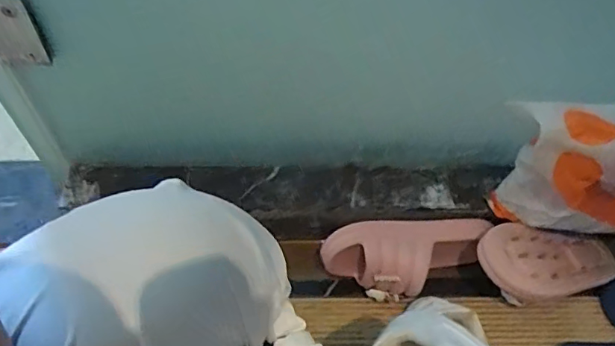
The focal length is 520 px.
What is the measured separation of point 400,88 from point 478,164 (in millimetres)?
204

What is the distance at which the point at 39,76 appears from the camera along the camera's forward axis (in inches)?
21.35

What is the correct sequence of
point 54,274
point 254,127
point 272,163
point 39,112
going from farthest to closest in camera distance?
1. point 272,163
2. point 254,127
3. point 39,112
4. point 54,274

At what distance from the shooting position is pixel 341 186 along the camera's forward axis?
730mm

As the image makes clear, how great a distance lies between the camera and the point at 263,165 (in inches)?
29.75

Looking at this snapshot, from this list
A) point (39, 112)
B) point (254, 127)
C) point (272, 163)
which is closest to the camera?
point (39, 112)

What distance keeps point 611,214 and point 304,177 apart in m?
0.411

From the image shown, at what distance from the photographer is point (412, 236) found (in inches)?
28.41

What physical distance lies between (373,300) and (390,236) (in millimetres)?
107

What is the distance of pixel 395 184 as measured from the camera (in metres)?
0.764

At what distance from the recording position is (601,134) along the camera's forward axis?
22.21 inches

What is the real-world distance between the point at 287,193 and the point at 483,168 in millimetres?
293

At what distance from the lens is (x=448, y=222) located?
74.6cm

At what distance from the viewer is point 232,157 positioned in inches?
29.33

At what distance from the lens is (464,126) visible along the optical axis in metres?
0.734

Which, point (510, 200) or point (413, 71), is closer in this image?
point (413, 71)

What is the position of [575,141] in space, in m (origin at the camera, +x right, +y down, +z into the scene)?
(0.294, -0.035, 0.570)

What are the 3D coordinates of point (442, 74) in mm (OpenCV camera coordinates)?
(171, -125, 656)

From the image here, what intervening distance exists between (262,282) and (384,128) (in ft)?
1.460

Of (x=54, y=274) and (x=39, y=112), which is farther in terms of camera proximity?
(x=39, y=112)

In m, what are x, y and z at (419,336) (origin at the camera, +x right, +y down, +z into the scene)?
(0.082, 0.120, 0.382)

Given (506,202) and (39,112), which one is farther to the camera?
(506,202)

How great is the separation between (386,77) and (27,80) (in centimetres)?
40.1
